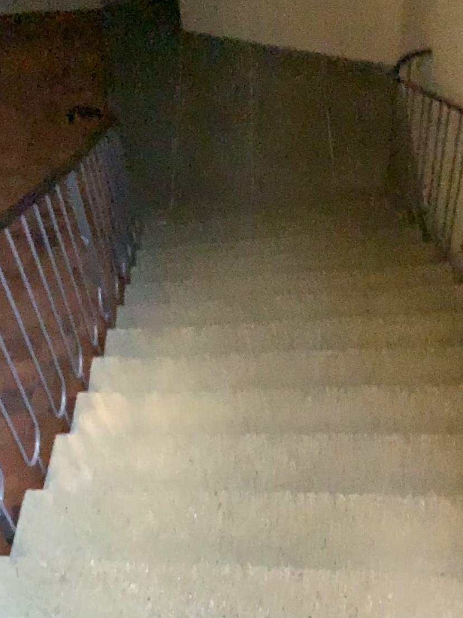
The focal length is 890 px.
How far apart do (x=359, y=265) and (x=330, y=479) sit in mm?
1967

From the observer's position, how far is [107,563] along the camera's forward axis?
89.6 inches

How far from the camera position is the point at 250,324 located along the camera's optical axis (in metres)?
3.82

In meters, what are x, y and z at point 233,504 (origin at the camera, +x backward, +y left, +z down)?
(-2.50, -0.01, 0.55)

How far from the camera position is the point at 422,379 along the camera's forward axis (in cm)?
315

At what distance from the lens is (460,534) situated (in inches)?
91.0

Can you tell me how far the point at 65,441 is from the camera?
2.90m

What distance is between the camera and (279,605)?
2.08 meters

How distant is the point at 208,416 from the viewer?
3.04m

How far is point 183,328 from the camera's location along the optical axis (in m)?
3.83

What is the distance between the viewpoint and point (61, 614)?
2105 mm

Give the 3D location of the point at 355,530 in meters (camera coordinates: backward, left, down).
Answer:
(-2.35, -0.33, 0.58)

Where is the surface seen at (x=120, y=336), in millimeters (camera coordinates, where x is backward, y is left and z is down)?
(-3800, 472, 118)
